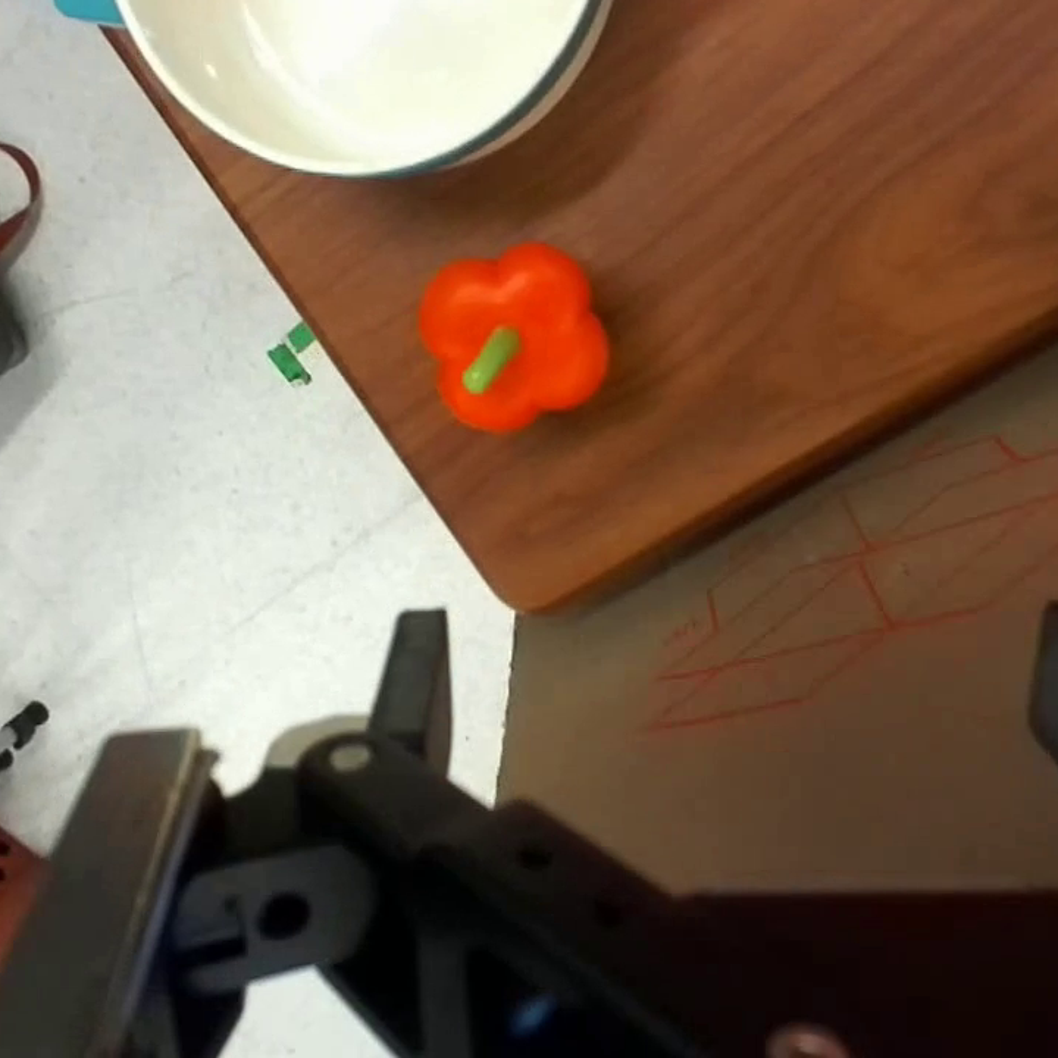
Query: If someone accidentally deleted half the image and the part of the bowl located at (x=348, y=85) vanished, which half went, left or right?
Result: left
Query: With sorted(objs, key=lambda o: o.x), would the bowl located at (x=348, y=85) appear before or after a detection at the image's centre column?
Result: before
